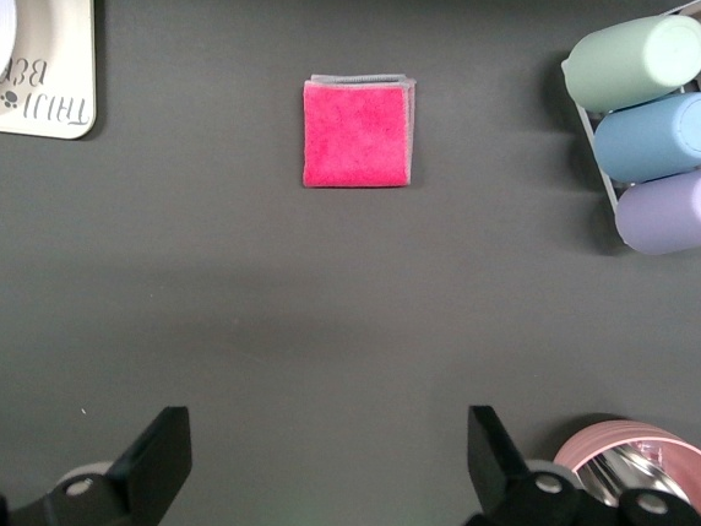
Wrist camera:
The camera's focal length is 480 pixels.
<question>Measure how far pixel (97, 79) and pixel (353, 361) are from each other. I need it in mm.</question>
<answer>approx. 453 mm</answer>
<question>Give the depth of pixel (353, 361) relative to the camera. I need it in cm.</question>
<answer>approx. 60.4 cm</answer>
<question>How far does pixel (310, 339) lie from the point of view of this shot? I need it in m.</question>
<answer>approx. 0.601 m</answer>
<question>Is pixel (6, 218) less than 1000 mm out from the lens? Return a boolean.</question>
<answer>true</answer>
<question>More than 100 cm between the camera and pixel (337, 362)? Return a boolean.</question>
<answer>false</answer>
